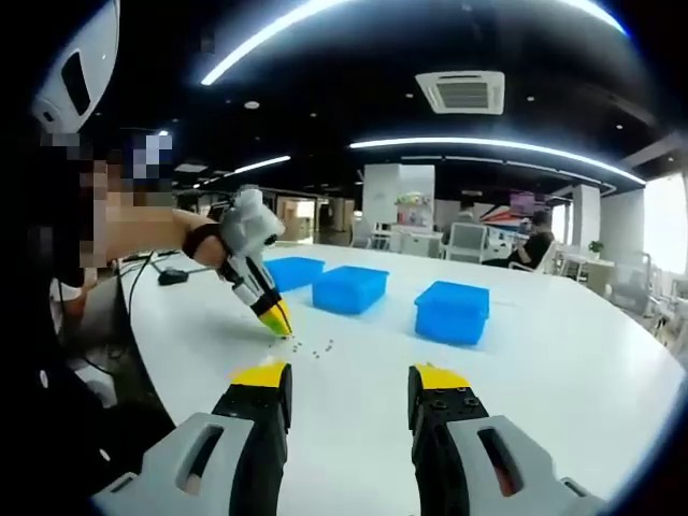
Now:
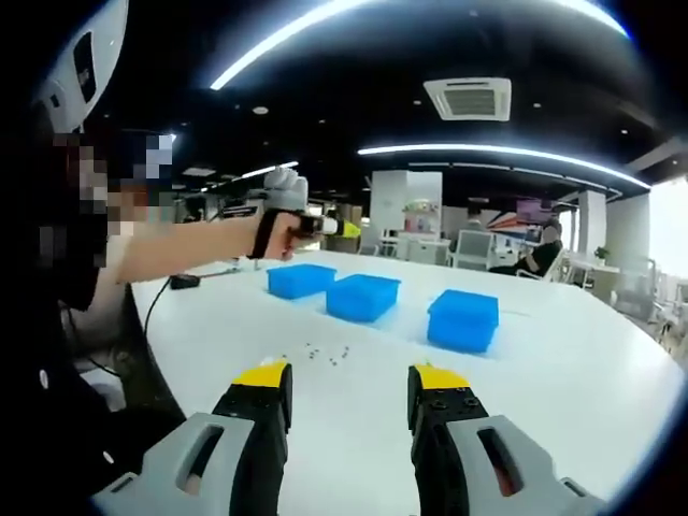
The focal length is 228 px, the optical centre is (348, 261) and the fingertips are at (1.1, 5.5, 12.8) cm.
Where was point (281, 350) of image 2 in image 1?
[267, 345]
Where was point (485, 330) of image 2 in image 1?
[476, 322]
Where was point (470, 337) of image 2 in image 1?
[460, 329]
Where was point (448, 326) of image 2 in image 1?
[438, 318]
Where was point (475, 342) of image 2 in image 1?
[465, 334]
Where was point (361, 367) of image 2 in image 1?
[346, 360]
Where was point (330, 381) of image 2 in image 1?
[322, 376]
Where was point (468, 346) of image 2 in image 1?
[458, 339]
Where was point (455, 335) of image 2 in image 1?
[444, 328]
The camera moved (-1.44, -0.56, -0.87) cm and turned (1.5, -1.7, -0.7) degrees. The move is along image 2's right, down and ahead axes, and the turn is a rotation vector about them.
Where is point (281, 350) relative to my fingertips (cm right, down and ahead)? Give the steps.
Same point in image 1: (267, 345)
Lens distortion: too large to triangulate
Depth by eye ≈ 30.1 cm
Right of the camera ≈ -9.5 cm
Down from the camera ≈ 12.9 cm
Offset = (right, down, depth) - fingertips = (-9.5, 12.9, 30.1) - (1.1, 5.5, 12.8) = (-10.6, 7.4, 17.3) cm
Is that point where the fingertips would close? no
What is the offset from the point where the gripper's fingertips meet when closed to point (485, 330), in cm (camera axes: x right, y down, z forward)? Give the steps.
Same point in image 1: (476, 322)
Lens distortion: too large to triangulate
Depth by eye ≈ 29.2 cm
Right of the camera ≈ 21.0 cm
Down from the camera ≈ 10.6 cm
Offset = (right, down, depth) - fingertips = (21.0, 10.6, 29.2) - (1.1, 5.5, 12.8) = (19.9, 5.1, 16.4) cm
Is that point where the fingertips would close? no
